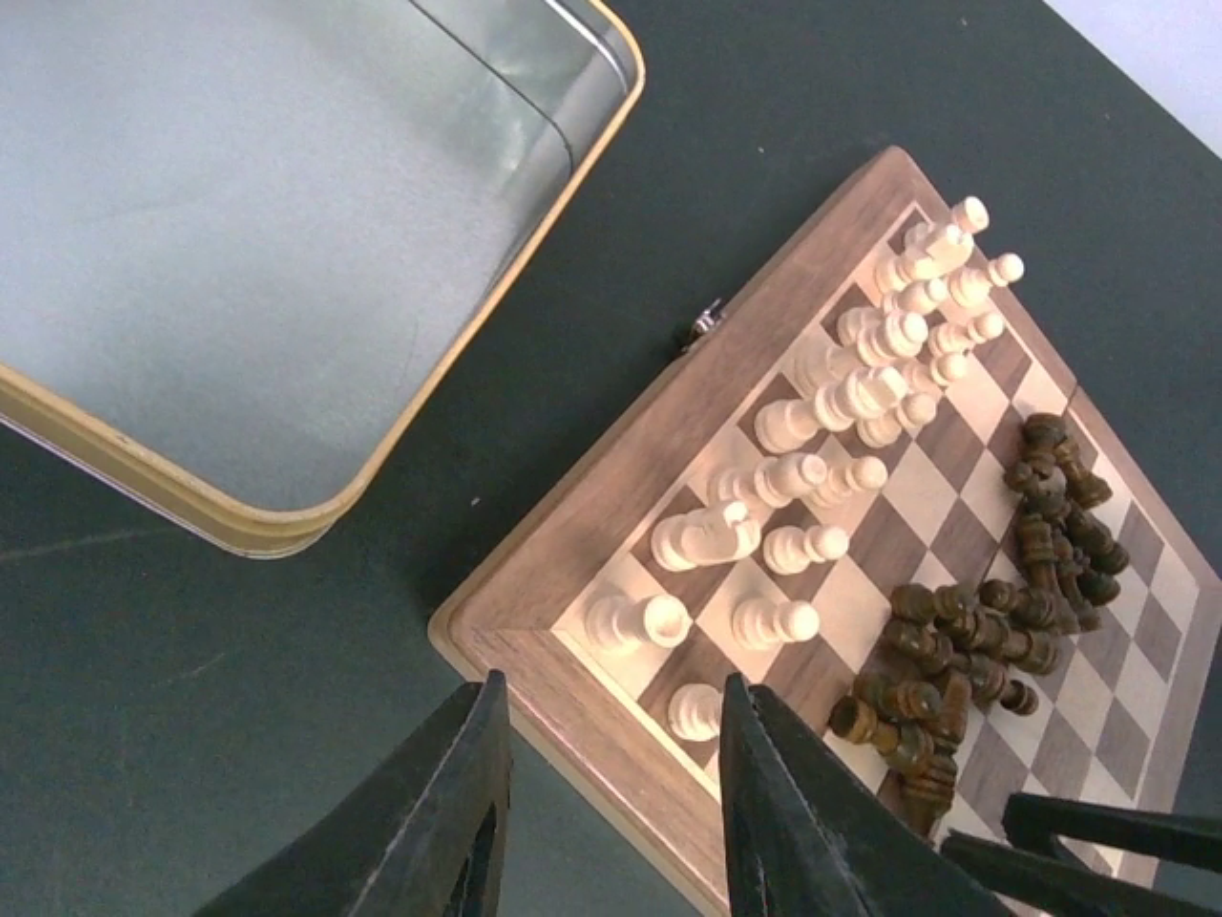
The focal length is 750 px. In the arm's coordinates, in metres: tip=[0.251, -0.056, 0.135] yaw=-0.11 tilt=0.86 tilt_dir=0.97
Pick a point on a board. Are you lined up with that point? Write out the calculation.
Board: at (1110, 730)
Going straight down, the gripper lands at: (393, 700)
Gap right in the picture ≈ 0.290 m
Gap up in the picture ≈ -0.012 m
Picture right, in the arm's axes = (cos(yaw), sin(yaw)) = (cos(-0.11), sin(-0.11)) = (0.994, -0.110)
Picture up, in the arm's axes = (-sin(yaw), cos(yaw)) = (0.110, 0.994)
Move = gap right · picture right + gap up · picture up = 0.290 · (0.994, -0.110) + (-0.012) · (0.110, 0.994) = (0.287, -0.044) m
New position = tip + move = (0.251, -0.056) + (0.287, -0.044) = (0.538, -0.100) m
Length of the move = √(0.287² + (-0.044)²) = 0.290 m
Lined up (within 0.02 m)? 0.290 ≥ 0.02, so no
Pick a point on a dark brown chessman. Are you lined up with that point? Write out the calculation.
Dark brown chessman: at (905, 746)
Going straight down, the gripper lands at: (393, 700)
Gap right in the picture ≈ 0.153 m
Gap up in the picture ≈ -0.013 m
Picture right, in the arm's axes = (cos(yaw), sin(yaw)) = (cos(-0.11), sin(-0.11)) = (0.994, -0.110)
Picture up, in the arm's axes = (-sin(yaw), cos(yaw)) = (0.110, 0.994)
Move = gap right · picture right + gap up · picture up = 0.153 · (0.994, -0.110) + (-0.013) · (0.110, 0.994) = (0.151, -0.030) m
New position = tip + move = (0.251, -0.056) + (0.151, -0.030) = (0.402, -0.086) m
Length of the move = √(0.151² + (-0.030)²) = 0.154 m
Lined up (within 0.02 m)? 0.154 ≥ 0.02, so no
